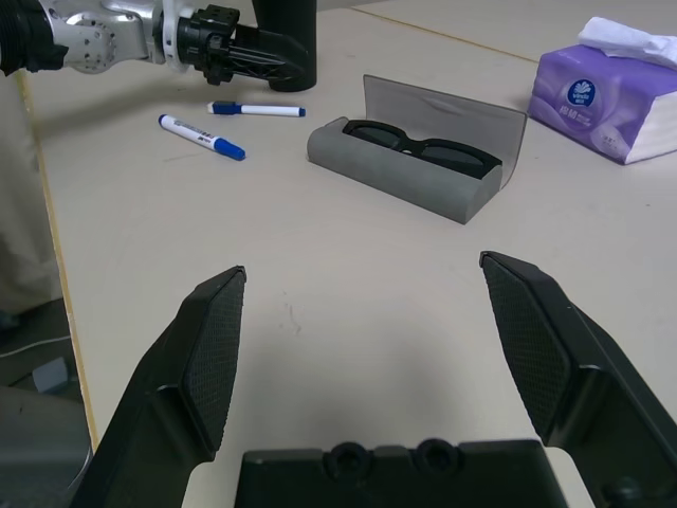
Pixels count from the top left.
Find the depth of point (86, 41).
Approximately 15.0 inches.
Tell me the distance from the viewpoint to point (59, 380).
Approximately 42.1 inches.
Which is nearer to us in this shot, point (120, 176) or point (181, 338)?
Point (181, 338).
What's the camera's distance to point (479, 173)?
Approximately 12.0 inches.
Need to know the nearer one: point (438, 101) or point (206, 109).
Point (438, 101).
